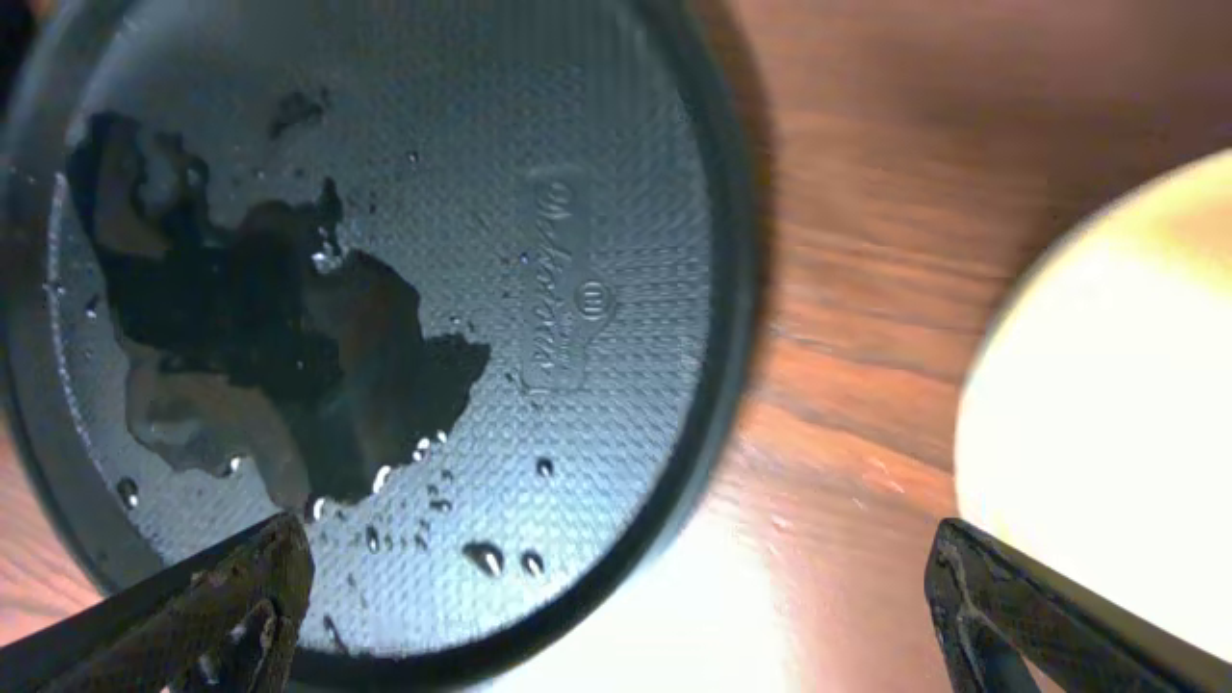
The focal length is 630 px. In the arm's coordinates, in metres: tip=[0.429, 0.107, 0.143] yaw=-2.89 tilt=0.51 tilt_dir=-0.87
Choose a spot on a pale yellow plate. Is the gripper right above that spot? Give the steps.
Pale yellow plate: pixel (1115, 385)
Going straight down, the gripper lands at: (700, 449)
Error right in the image ≈ 0.132 m
Error up in the image ≈ 0.025 m
Image right, in the arm's axes = (cos(yaw), sin(yaw)) = (cos(-2.89), sin(-2.89)) = (-0.969, -0.249)
Image up, in the arm's axes = (-sin(yaw), cos(yaw)) = (0.249, -0.969)
Move = error right * image right + error up * image up = 0.132 * (-0.969, -0.249) + 0.025 * (0.249, -0.969) = (-0.122, -0.057) m
New position = tip + move = (0.429, 0.107) + (-0.122, -0.057) = (0.307, 0.050) m
Length of the move = sqrt((-0.122)^2 + (-0.057)^2) = 0.135 m
Lined up (within 0.02 m)? 0.135 >= 0.02, so no
